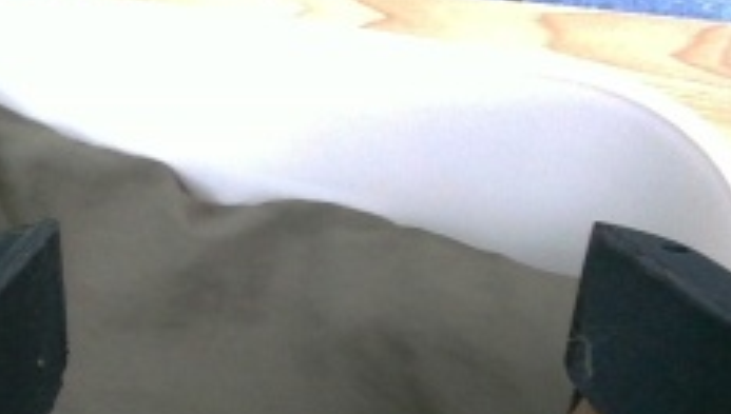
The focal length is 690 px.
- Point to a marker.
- I don't see any marker in this image.
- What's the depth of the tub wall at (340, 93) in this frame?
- 17cm
